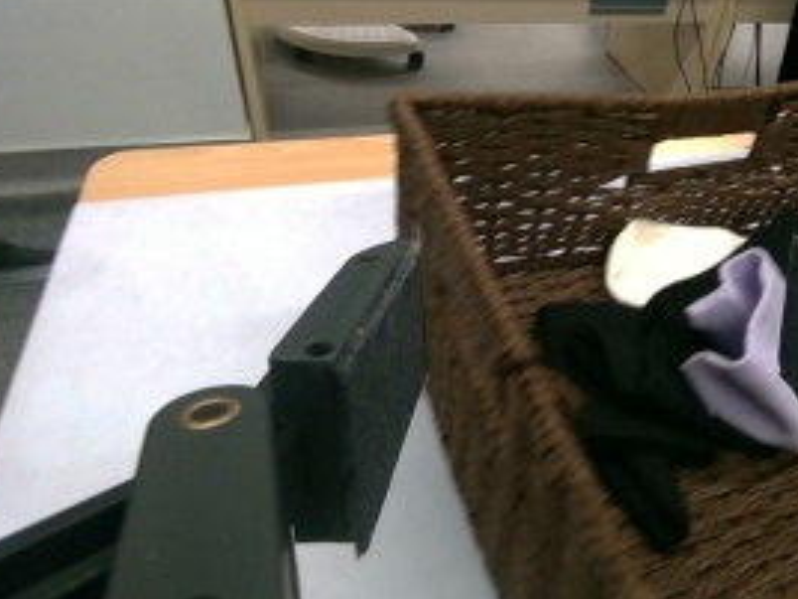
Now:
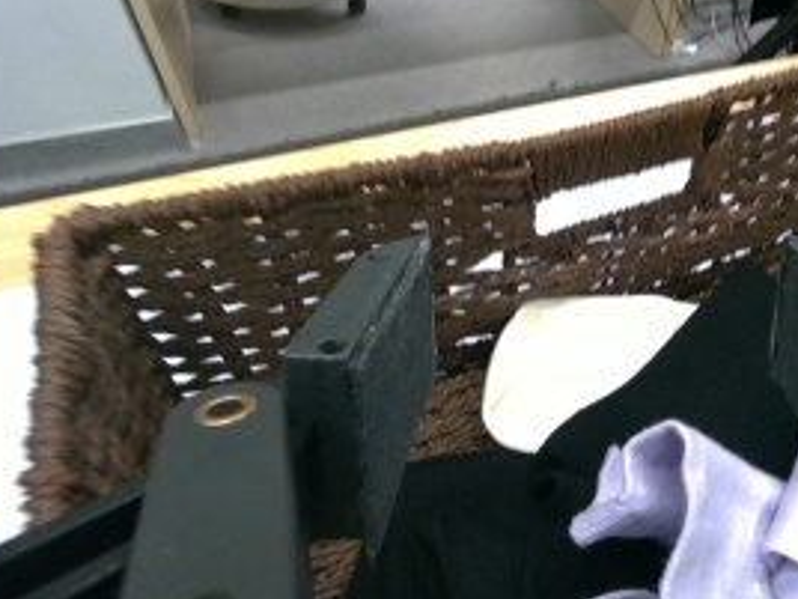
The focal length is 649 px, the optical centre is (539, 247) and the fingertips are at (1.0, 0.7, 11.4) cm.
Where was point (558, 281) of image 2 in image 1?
[659, 206]
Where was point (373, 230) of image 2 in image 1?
[557, 140]
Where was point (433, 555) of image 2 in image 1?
[594, 344]
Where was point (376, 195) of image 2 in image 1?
[565, 115]
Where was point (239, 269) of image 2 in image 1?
[475, 150]
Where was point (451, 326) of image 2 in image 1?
[584, 227]
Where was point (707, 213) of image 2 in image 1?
[761, 175]
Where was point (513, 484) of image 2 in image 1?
[629, 321]
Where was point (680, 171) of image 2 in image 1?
[747, 140]
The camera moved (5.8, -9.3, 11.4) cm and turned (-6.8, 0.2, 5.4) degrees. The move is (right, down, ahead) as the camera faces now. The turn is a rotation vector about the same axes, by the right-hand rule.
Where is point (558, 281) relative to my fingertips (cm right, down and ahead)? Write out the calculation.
In image 1: (659, 206)
Lens distortion: small
Corrected for the turn = (659, 206) rotated by (6.8, -0.2, -5.4) degrees = (650, 117)
Disparity in y = 117 - 281 = -164 px
Pixels from centre = 117 - 247 = -130 px
Depth = (focal length * move down - pixels from centre * move ahead) / disparity = (649 * (-9.3) - (-130) * 11.4) / (-164) = (-6035.7 - (-1482)) / (-164) = -4553.7 / (-164) = 27.8 cm
Right of the camera = (x - centre x) * depth / focal length = (558 - 539) * 27.8 / 649 = 0.8 cm
Down from the camera = (y - centre y) * depth / focal length = (281 - 247) * 27.8 / 649 = 1.5 cm
From the fingertips = (right, down, depth) - fingertips = (0.8, 1.5, 27.8) - (1.0, 0.7, 11.4) = (-0.2, 0.8, 16.4) cm
Between the fingers? no
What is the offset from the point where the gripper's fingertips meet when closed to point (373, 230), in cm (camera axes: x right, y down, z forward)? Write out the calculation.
In image 1: (557, 140)
Lens distortion: small
Corrected for the turn = (557, 140) rotated by (6.8, -0.2, -5.4) degrees = (541, 58)
Disparity in y = 58 - 230 = -172 px
Pixels from centre = 58 - 247 = -189 px
Depth = (focal length * move down - pixels from centre * move ahead) / disparity = (649 * (-9.3) - (-189) * 11.4) / (-172) = (-6035.7 - (-2154.6)) / (-172) = -3881.1 / (-172) = 22.6 cm
Right of the camera = (x - centre x) * depth / focal length = (373 - 539) * 22.6 / 649 = -5.8 cm
Down from the camera = (y - centre y) * depth / focal length = (230 - 247) * 22.6 / 649 = -0.6 cm
From the fingertips = (right, down, depth) - fingertips = (-5.8, -0.6, 22.6) - (1.0, 0.7, 11.4) = (-6.8, -1.3, 11.2) cm
Between the fingers? no
